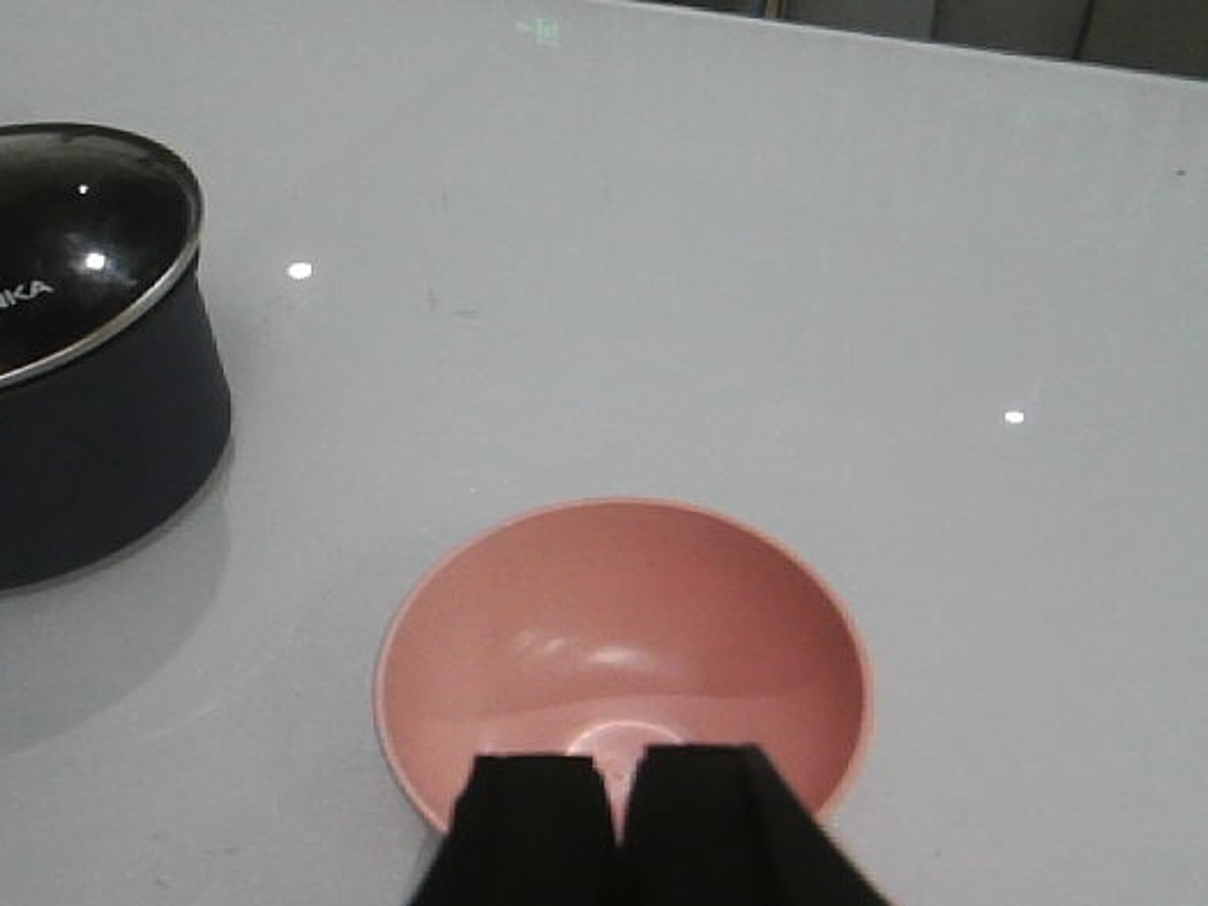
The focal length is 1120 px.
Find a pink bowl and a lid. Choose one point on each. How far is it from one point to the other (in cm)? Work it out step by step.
Pink bowl: pixel (602, 628), depth ≈ 39.5 cm
Lid: pixel (8, 270), depth ≈ 39.5 cm
Gap across the image ≈ 24.1 cm
Depth gap = 39.5 − 39.5 = 0.0 cm
Distance = √(gap across the image² + depth gap²) = √(24.1² + 0.0²) = 24.1 cm
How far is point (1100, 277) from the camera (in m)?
0.559
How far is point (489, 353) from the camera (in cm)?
52.3
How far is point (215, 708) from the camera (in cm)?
38.6
